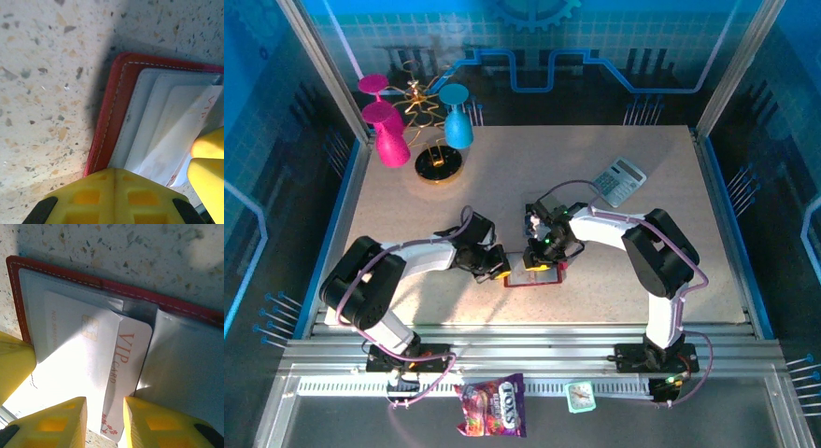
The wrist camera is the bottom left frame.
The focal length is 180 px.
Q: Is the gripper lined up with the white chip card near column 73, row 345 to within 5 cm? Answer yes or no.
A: yes
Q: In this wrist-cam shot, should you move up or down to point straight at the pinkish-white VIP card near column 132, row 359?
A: up
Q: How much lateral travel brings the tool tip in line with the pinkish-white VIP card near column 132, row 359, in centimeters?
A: 1.2 to the right
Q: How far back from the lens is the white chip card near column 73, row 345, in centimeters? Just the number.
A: 9.6
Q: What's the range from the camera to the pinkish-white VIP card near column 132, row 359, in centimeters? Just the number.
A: 8.0
